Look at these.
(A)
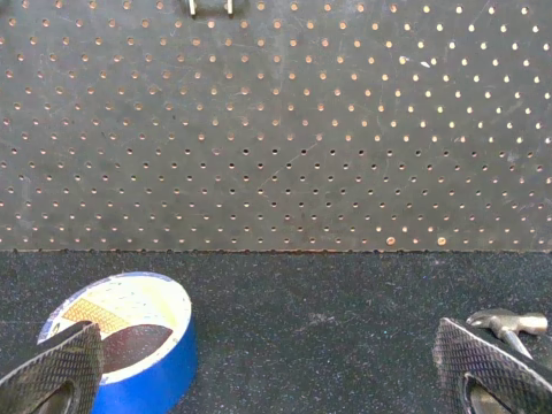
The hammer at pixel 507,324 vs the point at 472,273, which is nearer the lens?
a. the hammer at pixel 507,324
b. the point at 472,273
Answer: a
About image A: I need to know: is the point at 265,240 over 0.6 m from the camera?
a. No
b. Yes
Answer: a
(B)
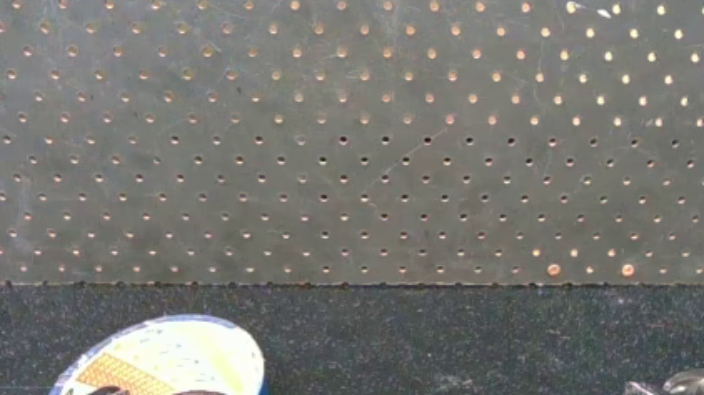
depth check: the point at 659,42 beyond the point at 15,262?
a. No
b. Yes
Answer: a
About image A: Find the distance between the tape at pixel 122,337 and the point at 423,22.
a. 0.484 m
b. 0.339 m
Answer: b
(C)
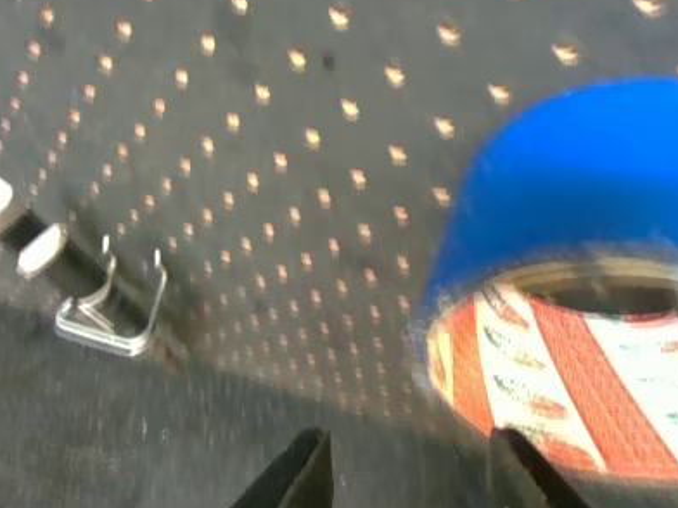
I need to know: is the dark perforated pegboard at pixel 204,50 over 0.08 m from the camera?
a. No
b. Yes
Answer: b
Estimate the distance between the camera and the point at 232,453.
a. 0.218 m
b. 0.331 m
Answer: b
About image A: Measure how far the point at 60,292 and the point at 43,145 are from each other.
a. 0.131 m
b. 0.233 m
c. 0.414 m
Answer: a
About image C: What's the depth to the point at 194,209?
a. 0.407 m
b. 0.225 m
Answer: b
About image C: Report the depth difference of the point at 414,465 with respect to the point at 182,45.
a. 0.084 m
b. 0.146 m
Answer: b
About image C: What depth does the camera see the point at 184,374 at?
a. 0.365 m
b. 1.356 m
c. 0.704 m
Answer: a
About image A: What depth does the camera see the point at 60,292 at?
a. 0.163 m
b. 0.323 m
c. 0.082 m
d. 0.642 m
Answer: b
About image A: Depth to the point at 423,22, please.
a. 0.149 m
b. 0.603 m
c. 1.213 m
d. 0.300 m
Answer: d
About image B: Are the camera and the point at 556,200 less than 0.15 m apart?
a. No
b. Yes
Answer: a
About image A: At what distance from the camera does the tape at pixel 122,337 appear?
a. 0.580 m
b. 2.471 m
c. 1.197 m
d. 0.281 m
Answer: d
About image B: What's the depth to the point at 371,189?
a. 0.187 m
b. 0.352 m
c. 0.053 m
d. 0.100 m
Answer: b
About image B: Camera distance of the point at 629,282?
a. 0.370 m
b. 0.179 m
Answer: a
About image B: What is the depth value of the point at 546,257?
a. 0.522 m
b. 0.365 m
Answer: b
